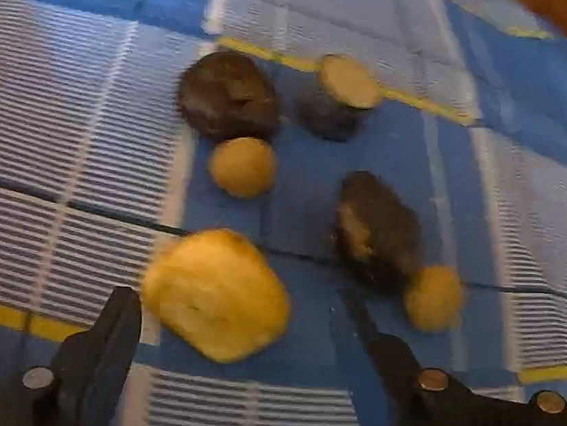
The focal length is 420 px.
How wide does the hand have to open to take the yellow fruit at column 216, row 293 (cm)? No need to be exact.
4 cm wide.
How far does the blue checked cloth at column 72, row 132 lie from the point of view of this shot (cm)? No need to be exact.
Depth: 16 cm.
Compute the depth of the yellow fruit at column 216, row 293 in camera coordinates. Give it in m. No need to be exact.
Looks like 0.12 m.
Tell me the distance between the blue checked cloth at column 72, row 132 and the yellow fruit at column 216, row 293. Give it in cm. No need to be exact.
Straight line: 9 cm.
